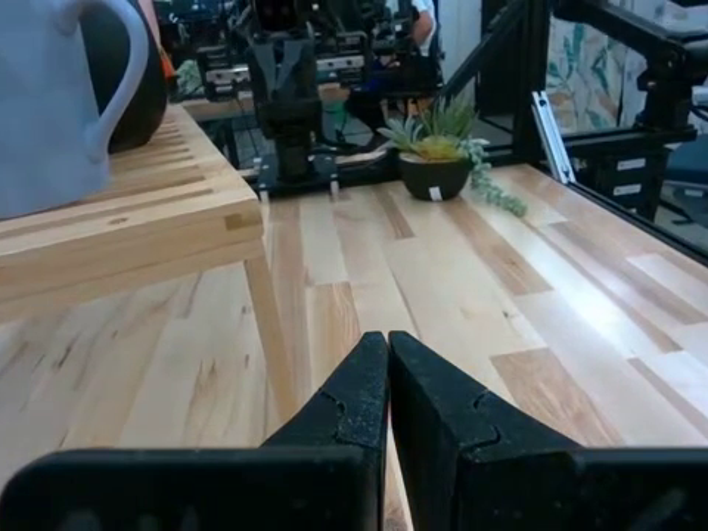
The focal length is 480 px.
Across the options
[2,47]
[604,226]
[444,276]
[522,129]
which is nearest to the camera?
[2,47]

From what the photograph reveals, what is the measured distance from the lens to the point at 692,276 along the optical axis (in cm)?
43.9

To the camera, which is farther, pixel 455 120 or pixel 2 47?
pixel 455 120

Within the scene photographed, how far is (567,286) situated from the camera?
1.455 ft

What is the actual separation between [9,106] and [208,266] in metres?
0.106

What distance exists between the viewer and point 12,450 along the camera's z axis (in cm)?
31.8

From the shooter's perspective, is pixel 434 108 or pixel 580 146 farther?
pixel 580 146

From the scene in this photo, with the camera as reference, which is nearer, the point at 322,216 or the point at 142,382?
the point at 142,382

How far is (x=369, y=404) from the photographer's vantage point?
69 millimetres

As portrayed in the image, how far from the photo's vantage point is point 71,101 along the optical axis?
0.693ft

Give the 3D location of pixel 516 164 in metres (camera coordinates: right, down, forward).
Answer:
(0.273, -0.170, 0.809)

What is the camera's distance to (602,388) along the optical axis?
324mm

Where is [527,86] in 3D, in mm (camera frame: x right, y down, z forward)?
(268, -278, 747)

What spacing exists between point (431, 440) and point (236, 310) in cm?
41.0

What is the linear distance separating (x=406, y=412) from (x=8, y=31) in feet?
0.702

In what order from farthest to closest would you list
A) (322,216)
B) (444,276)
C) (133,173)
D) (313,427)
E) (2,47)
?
1. (322,216)
2. (444,276)
3. (133,173)
4. (2,47)
5. (313,427)

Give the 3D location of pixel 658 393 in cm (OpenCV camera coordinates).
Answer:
(20.1, 8.4, 31.7)

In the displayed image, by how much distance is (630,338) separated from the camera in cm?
37.0

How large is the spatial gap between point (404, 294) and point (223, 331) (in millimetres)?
172

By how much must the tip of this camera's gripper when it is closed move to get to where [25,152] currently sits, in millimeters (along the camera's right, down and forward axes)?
(-153, -70, 96)

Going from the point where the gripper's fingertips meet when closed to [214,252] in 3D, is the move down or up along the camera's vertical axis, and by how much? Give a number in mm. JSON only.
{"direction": "up", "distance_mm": 25}

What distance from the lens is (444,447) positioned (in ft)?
0.214

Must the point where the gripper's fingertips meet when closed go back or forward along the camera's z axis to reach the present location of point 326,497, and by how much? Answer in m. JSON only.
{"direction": "back", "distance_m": 0.074}

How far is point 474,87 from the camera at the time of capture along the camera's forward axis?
2.555 ft

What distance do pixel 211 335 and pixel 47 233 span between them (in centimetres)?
24.8

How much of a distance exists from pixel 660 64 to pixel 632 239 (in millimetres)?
421

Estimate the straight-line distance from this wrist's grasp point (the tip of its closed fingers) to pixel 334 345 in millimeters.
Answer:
290
